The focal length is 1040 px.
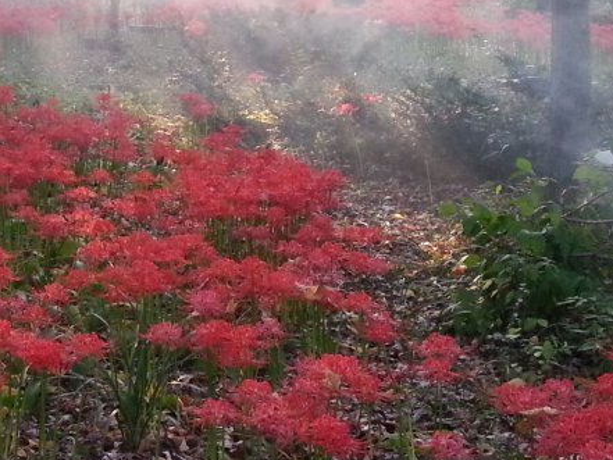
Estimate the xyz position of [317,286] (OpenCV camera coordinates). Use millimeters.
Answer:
(44, 277, 5222)

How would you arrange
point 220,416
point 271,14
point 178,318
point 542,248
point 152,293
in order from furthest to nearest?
point 271,14 → point 542,248 → point 178,318 → point 152,293 → point 220,416

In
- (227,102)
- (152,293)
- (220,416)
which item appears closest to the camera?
(220,416)

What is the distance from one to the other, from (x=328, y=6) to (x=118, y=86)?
6027mm

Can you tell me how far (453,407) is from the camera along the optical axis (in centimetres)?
556

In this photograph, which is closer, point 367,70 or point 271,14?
point 367,70

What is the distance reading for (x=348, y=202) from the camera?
10.4 m

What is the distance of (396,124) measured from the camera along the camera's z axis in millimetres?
12138

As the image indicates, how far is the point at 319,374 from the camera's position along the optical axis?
3833mm

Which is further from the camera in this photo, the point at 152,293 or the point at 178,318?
the point at 178,318

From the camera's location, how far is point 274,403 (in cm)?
364

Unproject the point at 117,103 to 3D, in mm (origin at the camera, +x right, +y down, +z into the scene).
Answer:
(-2354, -1589, 12905)

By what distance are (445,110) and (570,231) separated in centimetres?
475

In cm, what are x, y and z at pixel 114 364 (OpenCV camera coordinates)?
(-95, 67, 514)

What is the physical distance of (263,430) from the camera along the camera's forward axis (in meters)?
3.56

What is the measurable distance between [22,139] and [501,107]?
19.5ft

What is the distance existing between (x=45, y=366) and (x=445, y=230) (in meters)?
6.20

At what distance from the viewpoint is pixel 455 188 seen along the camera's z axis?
10.9m

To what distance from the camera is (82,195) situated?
614cm

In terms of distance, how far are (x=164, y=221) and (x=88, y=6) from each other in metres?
13.7

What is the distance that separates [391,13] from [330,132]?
579 centimetres

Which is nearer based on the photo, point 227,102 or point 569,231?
point 569,231

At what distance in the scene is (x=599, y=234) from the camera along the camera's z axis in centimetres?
745
